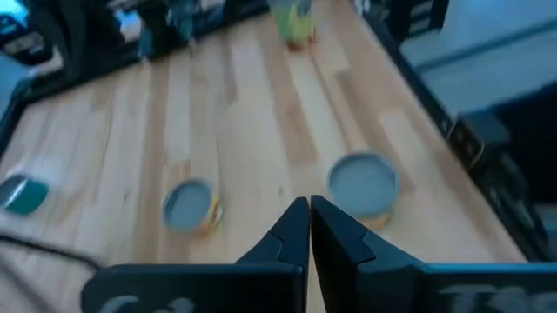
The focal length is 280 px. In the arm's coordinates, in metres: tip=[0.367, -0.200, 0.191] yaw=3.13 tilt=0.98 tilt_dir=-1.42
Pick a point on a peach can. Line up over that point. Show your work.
Peach can: at (361, 182)
Going straight down, the gripper lands at: (342, 294)
Offset right in the image ≈ 0.032 m
Offset up in the image ≈ 0.088 m
Image right, in the arm's axes = (cos(yaw), sin(yaw)) = (cos(3.13), sin(3.13)) = (-1.000, 0.012)
Image up, in the arm's axes = (-sin(yaw), cos(yaw)) = (-0.012, -1.000)
Move = offset right × image right + offset up × image up = 0.032 × (-1.000, 0.012) + 0.088 × (-0.012, -1.000) = (-0.033, -0.088) m
Goal = tip + move = (0.367, -0.200) + (-0.033, -0.088) = (0.334, -0.288) m
Distance to move = √((-0.033)² + (-0.088)²) = 0.094 m
Lined up already (within 0.02 m)? 0.094 ≥ 0.02, so no
